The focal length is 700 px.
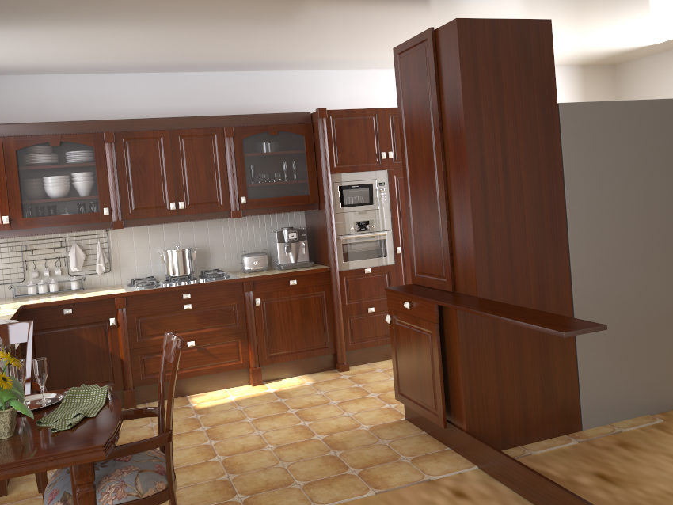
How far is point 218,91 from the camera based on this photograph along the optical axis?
5.69 metres

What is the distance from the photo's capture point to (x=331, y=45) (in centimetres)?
499

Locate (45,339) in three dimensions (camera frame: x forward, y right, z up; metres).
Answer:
(4.83, -1.96, -0.59)

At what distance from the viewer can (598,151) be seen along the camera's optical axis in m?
3.70

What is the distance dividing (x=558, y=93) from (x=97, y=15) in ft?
15.1

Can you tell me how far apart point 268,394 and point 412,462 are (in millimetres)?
1699

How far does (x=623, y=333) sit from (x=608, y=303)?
0.20m

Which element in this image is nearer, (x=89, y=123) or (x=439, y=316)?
(x=439, y=316)

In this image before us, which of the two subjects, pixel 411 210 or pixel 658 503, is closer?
pixel 658 503

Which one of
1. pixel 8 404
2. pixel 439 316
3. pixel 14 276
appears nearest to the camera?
pixel 8 404

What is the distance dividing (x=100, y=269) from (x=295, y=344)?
5.20 feet

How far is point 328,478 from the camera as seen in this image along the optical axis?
346 centimetres

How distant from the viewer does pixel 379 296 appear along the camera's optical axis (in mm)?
5619

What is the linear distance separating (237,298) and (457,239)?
214cm

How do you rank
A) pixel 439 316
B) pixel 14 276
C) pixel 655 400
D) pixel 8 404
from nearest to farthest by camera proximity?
pixel 8 404, pixel 439 316, pixel 655 400, pixel 14 276

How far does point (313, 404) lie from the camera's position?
4673mm

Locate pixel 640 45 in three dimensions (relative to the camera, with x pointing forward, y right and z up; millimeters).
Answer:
(5946, 2655, 1809)

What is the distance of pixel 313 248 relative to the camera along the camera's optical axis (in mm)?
5841

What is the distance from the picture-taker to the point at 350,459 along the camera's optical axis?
12.0ft

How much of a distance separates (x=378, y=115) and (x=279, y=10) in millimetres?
1733

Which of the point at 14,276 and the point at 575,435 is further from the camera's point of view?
the point at 14,276

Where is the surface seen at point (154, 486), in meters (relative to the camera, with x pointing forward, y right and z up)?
(2.20, -0.55, -0.71)

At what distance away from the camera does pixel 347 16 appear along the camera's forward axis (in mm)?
4190
